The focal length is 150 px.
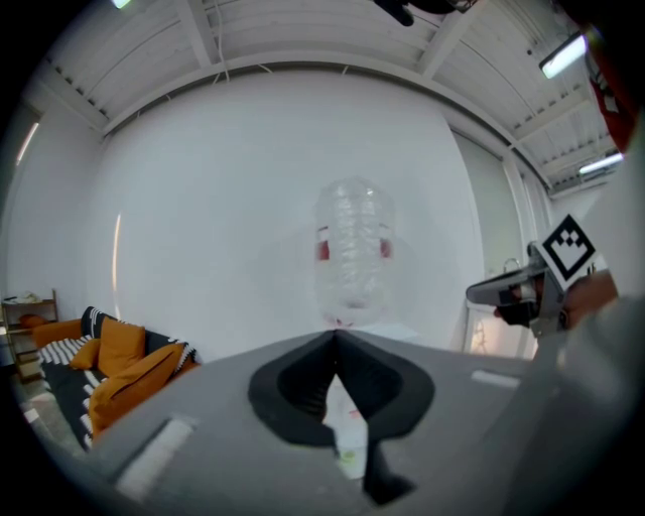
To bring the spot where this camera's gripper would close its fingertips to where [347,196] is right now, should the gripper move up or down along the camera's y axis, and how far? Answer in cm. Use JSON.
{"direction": "up", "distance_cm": 24.4}

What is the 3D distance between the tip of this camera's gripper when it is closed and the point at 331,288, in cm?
36.7

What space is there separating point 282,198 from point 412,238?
30.36 inches

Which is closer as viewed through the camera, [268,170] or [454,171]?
[268,170]

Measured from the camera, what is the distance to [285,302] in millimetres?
714

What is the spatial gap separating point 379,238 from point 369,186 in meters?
0.189

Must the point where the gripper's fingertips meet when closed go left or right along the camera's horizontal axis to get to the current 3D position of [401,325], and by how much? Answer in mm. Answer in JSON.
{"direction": "right", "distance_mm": 414}

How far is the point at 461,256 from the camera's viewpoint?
87.5 cm

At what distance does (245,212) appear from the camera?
73.4 centimetres

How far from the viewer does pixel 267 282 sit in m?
0.713

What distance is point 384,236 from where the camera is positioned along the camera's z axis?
0.495 m

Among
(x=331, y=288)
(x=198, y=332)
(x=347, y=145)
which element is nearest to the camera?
(x=331, y=288)

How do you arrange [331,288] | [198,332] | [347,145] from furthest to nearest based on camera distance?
[347,145]
[198,332]
[331,288]

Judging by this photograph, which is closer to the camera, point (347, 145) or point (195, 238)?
point (195, 238)

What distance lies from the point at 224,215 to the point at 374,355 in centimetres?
91.6

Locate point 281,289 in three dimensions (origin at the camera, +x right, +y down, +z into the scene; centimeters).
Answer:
(-22.3, 16.7, 71.7)

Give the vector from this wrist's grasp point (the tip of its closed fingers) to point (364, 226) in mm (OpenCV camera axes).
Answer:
(109, -146, 358)

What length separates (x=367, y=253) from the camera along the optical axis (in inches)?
18.34

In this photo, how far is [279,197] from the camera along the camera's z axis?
0.761m

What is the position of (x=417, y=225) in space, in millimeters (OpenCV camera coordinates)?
(551, -186, 841)

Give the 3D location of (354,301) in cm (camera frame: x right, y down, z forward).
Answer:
(8.5, 14.6, 46.4)

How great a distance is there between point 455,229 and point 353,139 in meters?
0.933

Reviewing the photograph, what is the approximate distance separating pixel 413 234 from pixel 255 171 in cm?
99.3

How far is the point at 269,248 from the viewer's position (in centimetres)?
73.0

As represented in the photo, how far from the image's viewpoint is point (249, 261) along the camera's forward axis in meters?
0.713

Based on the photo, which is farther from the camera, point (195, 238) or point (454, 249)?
point (454, 249)

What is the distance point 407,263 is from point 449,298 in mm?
433
